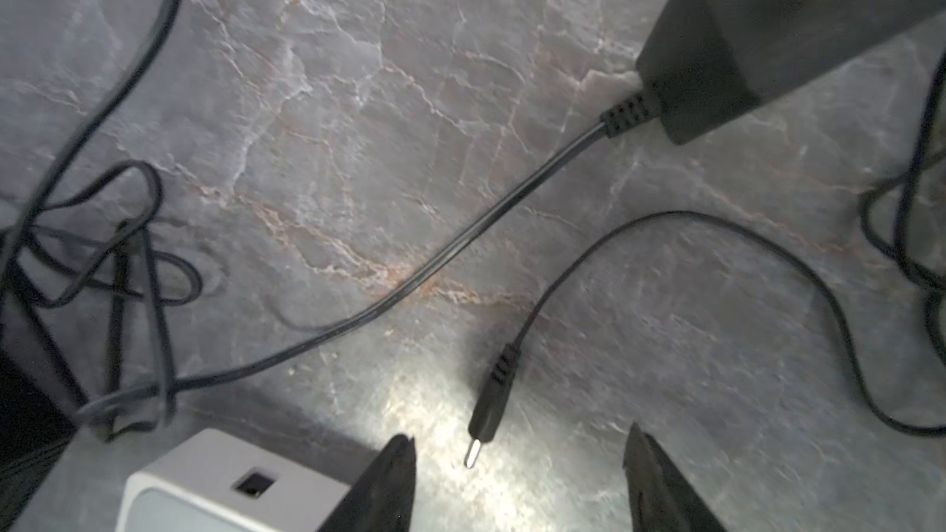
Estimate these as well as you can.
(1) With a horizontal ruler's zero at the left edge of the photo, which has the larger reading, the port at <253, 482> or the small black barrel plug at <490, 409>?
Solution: The small black barrel plug.
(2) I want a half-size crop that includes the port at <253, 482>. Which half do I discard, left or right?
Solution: Right.
